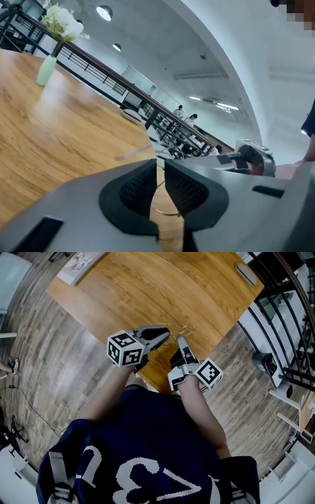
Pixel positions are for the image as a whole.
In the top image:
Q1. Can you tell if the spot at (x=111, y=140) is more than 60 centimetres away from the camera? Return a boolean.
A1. False

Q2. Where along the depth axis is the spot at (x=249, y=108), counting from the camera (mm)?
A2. The camera is 1707 millimetres from the spot at (x=249, y=108).

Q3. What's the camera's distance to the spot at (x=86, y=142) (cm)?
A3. The depth is 26.5 centimetres.

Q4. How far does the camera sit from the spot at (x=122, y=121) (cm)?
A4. 60.1 centimetres from the camera.

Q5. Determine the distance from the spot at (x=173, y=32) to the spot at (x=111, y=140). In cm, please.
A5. Straight line: 390.5 centimetres.

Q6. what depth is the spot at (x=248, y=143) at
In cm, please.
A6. Roughly 14.2 centimetres.

